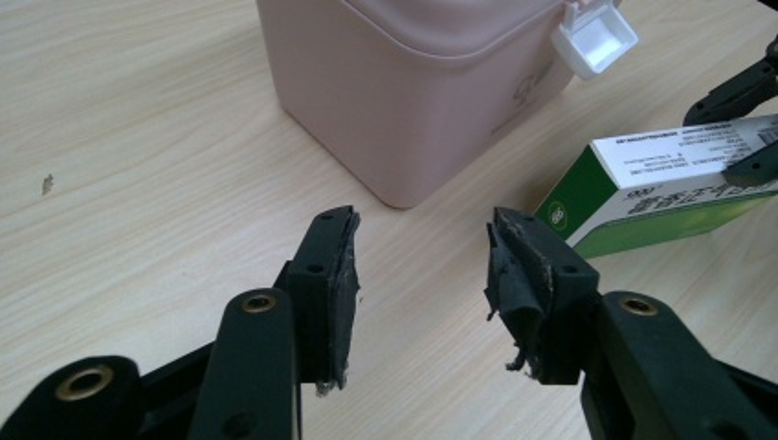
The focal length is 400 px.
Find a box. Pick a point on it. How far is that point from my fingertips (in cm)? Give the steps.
Where the fingertips would meet: at (423, 246), depth ≈ 11.4 cm
Box: at (411, 77), depth ≈ 17.0 cm
Forward = object depth − fingertip depth = 17.0 − 11.4 = 5.6 cm
Right of the fingertips ≈ 0.0 cm
Down from the fingertips ≈ -6.8 cm
Straight-line distance = √(forward² + right² + down²) = √(5.6² + 0.0² + (-6.8)²) = 8.8 cm
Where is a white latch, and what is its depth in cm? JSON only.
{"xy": [593, 37], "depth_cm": 20.3}
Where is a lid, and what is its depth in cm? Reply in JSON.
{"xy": [446, 28], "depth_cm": 15.0}
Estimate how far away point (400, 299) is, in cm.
23.8
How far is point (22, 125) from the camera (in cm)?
27.6
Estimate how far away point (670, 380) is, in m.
0.054
